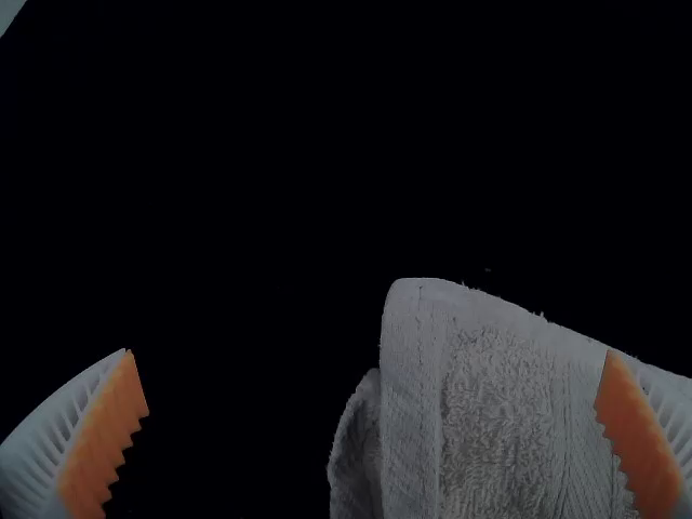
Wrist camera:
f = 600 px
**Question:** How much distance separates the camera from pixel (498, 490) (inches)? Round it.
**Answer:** 6 in

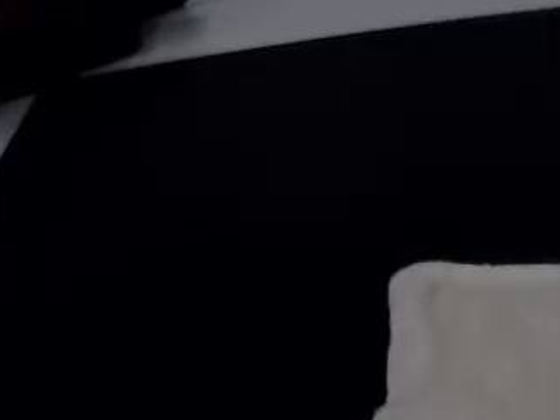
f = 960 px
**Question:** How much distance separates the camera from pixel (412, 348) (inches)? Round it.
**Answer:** 17 in

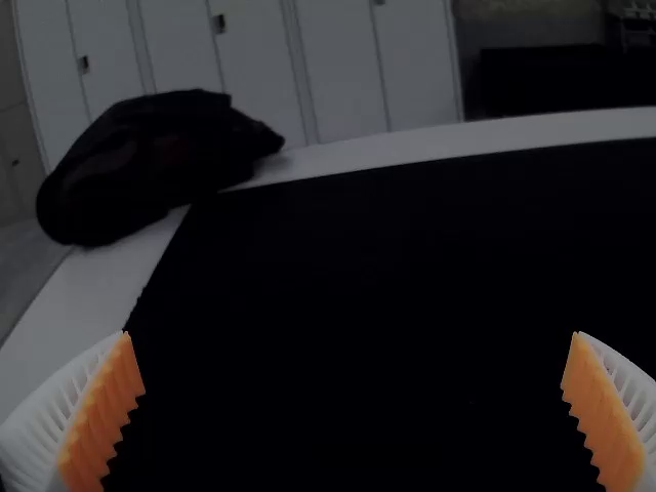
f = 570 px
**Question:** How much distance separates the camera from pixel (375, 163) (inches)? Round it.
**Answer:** 36 in

